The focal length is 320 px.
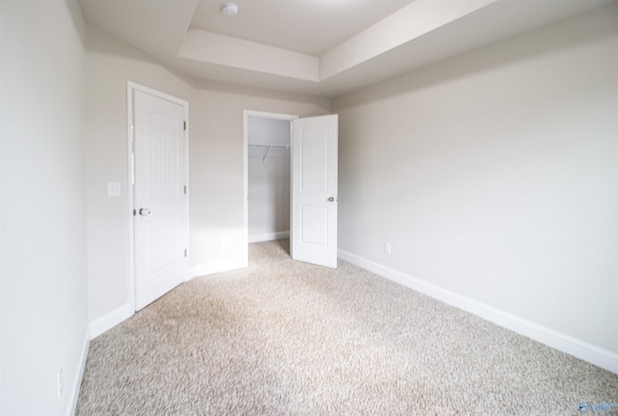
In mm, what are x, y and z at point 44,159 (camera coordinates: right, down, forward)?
(-1135, -207, 1355)

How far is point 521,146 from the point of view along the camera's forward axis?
252 centimetres

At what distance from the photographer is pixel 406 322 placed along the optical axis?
2736mm

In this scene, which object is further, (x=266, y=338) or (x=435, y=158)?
(x=435, y=158)

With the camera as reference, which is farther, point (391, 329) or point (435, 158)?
point (435, 158)

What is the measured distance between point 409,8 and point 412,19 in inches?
4.1

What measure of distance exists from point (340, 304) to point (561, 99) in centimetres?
245

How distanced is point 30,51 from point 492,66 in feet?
10.1

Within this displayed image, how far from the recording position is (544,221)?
2.42 m

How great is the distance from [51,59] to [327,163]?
9.99 ft

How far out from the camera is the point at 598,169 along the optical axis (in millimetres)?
2143

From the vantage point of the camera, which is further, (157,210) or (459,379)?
(157,210)

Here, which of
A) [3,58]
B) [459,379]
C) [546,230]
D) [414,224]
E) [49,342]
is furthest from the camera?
[414,224]

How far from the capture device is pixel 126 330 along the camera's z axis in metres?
2.54

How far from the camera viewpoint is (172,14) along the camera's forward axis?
7.37 ft

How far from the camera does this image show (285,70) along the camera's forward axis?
3592mm

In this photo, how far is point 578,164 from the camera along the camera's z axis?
2230mm

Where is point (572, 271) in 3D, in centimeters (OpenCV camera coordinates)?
(192, 46, 230)

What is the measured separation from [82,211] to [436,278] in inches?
125

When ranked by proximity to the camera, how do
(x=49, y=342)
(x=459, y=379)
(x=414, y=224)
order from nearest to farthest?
(x=49, y=342), (x=459, y=379), (x=414, y=224)

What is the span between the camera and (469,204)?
2916 millimetres

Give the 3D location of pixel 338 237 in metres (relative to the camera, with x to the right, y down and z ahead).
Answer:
(0.44, 0.45, 4.69)

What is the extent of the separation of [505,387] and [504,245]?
1.17 metres
